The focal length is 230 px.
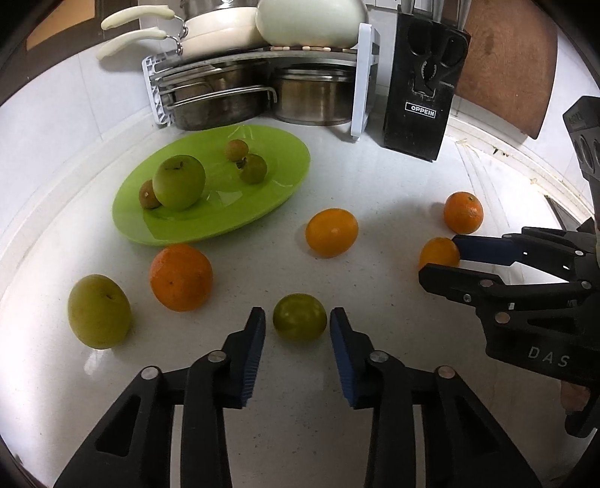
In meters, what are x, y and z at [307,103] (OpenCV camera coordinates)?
(0.015, -0.228, 0.295)

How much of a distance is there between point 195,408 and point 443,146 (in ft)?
1.481

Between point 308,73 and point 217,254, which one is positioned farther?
point 308,73

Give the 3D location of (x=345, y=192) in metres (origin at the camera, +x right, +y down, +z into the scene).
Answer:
(0.046, -0.060, 0.213)

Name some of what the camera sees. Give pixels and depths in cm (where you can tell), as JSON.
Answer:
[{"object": "white stone table", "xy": [375, 195], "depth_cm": 21.1}, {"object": "rack", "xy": [287, 55]}, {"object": "black knife block", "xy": [419, 94], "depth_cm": 20.9}]

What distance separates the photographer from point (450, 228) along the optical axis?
0.181m

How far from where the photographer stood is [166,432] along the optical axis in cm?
4.7

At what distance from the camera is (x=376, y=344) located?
0.410 ft

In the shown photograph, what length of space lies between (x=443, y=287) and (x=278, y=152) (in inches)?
8.33

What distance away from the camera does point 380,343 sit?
125 millimetres

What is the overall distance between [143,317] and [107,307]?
36mm

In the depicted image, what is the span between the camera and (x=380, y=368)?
6.9 cm

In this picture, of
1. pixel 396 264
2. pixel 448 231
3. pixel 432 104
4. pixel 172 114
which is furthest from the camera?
pixel 172 114

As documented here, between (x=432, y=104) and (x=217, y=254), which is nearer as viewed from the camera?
(x=217, y=254)

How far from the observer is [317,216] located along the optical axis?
0.501ft

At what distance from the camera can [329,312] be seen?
13.9 centimetres

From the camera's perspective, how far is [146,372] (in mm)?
61

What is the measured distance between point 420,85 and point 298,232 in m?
0.246
